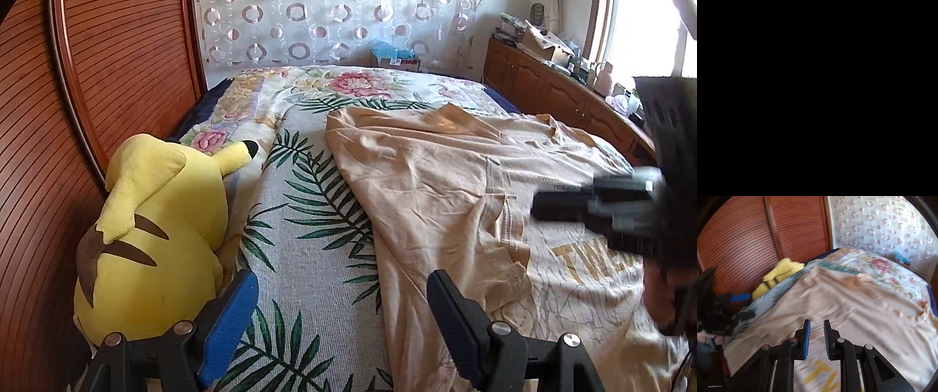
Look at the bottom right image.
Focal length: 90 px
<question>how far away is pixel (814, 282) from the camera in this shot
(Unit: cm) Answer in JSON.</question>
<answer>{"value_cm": 23.7}</answer>
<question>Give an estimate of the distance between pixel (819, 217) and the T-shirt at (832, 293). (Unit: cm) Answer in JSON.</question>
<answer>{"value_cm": 110.4}</answer>
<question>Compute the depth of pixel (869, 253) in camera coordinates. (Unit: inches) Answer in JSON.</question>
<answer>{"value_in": 40.6}</answer>
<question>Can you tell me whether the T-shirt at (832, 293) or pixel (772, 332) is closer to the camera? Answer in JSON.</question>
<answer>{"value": "pixel (772, 332)"}</answer>
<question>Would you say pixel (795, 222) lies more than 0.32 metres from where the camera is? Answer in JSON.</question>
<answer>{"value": true}</answer>
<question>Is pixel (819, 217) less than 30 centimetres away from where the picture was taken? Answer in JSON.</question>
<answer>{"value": false}</answer>
